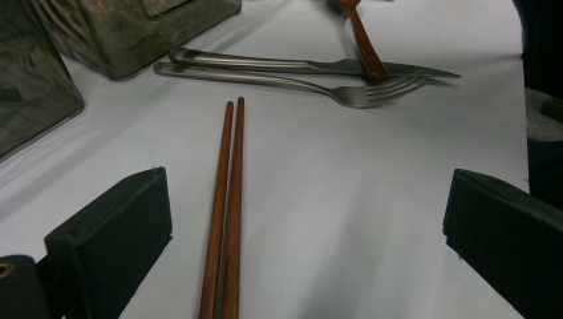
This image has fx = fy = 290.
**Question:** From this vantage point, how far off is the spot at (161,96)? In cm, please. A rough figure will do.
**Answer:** That's 19 centimetres.

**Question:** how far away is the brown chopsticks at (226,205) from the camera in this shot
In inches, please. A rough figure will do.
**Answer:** 6 inches.

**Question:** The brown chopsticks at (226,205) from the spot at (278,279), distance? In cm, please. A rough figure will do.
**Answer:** Just about 4 centimetres.

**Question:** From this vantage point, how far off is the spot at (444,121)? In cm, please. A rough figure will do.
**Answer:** The depth is 21 centimetres.

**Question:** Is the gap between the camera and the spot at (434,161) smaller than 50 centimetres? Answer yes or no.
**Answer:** yes

